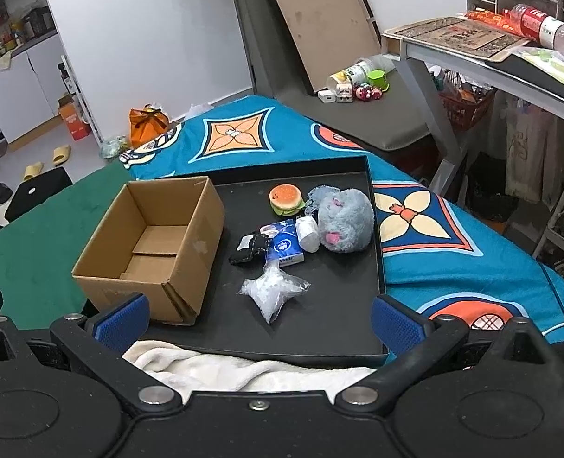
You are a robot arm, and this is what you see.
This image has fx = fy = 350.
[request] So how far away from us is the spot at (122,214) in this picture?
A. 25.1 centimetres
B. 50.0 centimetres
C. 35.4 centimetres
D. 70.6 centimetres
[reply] B.
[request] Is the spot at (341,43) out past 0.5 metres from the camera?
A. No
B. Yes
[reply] B.
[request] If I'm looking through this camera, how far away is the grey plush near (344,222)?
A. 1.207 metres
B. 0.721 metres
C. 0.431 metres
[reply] C.
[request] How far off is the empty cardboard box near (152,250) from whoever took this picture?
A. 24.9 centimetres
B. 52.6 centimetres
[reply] B.
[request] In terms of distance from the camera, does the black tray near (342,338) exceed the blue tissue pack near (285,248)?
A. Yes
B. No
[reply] B.
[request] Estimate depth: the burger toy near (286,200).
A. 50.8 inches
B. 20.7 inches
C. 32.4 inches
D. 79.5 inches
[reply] B.
